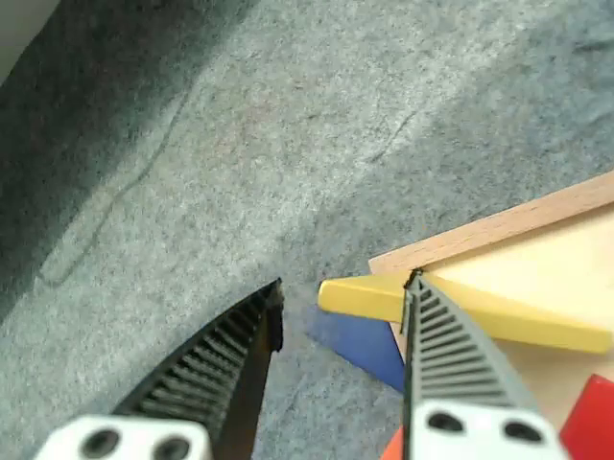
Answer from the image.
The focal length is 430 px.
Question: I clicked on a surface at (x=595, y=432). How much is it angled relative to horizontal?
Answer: 2°

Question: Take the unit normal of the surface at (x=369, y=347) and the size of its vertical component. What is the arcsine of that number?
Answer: 90°

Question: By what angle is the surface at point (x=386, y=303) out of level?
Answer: 17°

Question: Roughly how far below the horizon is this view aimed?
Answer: 64°

